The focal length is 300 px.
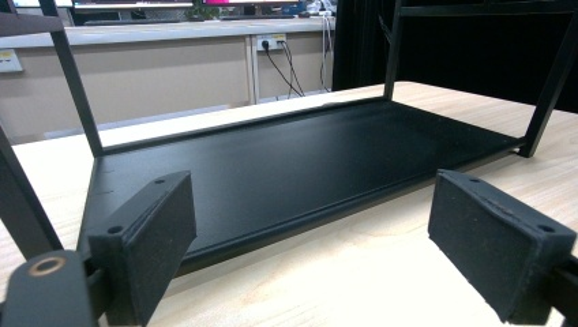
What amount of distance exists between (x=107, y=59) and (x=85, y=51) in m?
0.074

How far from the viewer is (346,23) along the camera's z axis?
4.408 feet

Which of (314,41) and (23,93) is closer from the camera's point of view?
(23,93)

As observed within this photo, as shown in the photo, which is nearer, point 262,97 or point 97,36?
point 97,36

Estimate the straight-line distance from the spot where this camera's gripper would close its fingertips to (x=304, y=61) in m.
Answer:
1.548

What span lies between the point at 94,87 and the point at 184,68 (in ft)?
1.183

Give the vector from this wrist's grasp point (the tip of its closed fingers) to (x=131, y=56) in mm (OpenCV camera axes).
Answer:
(-640, -437, 1075)

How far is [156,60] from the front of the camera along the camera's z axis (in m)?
1.233

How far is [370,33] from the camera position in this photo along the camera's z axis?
1327mm

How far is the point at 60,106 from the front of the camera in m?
1.147

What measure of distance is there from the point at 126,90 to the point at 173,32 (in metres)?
0.314

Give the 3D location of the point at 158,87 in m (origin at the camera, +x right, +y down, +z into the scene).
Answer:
(-0.556, -0.326, 1.277)

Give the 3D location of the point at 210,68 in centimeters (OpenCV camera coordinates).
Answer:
(-34.8, -43.0, 134.6)

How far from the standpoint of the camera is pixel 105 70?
1.166 m

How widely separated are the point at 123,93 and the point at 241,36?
0.571m

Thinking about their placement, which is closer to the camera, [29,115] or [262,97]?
[29,115]

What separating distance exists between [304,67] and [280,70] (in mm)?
149

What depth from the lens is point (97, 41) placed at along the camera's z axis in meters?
1.111

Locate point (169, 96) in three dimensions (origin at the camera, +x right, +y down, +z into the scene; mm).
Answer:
(-522, -298, 1312)

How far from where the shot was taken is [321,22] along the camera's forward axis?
4.980 ft

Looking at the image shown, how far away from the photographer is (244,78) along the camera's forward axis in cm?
143.7

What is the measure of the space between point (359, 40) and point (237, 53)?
22.06 inches

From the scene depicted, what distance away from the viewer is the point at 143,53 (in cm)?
120.3
